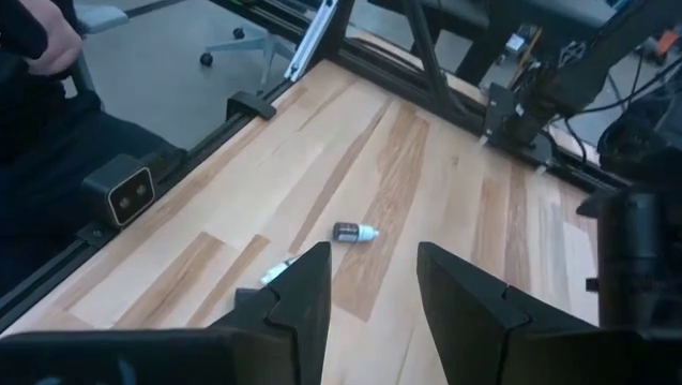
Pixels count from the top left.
The bottle @ column 353, row 233 is how far from the camera?
=> approximately 36.2 centimetres
Estimate depth: the spot at pixel column 78, row 76.
=> approximately 66.3 centimetres
Quick check: how far is the bottle @ column 353, row 233 from the spot at pixel column 140, row 251?
=> approximately 19.7 centimetres
closer to camera: the spot at pixel column 93, row 105 or the spot at pixel column 576, row 219?
=> the spot at pixel column 576, row 219
